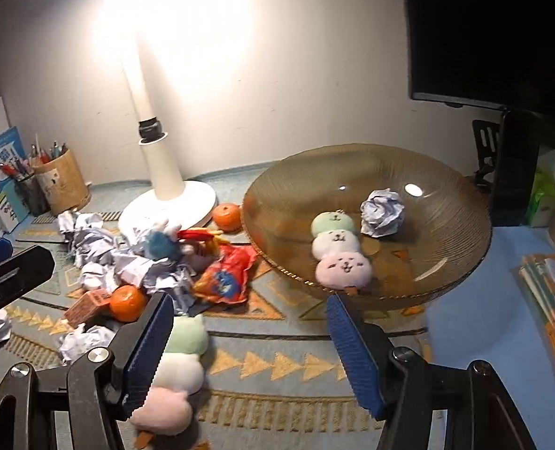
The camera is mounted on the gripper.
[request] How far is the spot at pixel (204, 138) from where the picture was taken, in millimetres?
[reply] It's about 456 millimetres away.
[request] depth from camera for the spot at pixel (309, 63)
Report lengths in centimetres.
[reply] The spot at pixel (309, 63) sits about 37.2 centimetres away.
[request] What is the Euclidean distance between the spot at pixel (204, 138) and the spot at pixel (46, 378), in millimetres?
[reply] About 447 millimetres apart.
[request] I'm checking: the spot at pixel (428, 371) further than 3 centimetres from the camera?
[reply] yes
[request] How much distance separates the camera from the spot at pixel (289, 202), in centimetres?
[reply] 37.3 centimetres from the camera.
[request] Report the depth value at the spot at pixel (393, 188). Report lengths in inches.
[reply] I'd estimate 15.0 inches.
